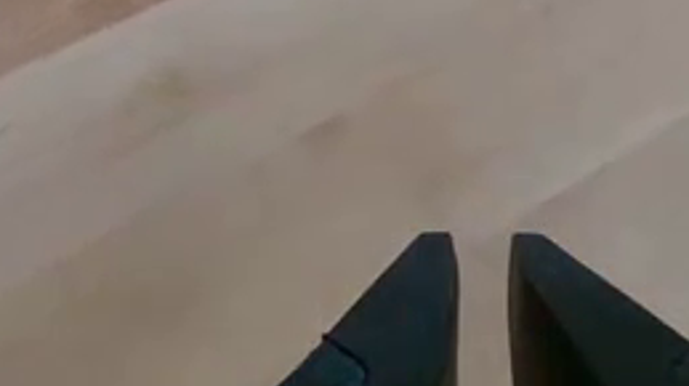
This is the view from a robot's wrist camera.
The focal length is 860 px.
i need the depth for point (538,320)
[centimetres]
9 centimeters.

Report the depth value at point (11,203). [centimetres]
20 centimeters.

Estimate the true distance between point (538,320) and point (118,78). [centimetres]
14 centimeters.

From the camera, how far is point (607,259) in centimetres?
21 centimeters.

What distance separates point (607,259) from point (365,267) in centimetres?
6 centimeters.

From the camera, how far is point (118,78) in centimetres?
21 centimeters.

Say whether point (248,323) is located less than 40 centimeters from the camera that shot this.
Yes.

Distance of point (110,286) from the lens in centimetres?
20 centimeters.

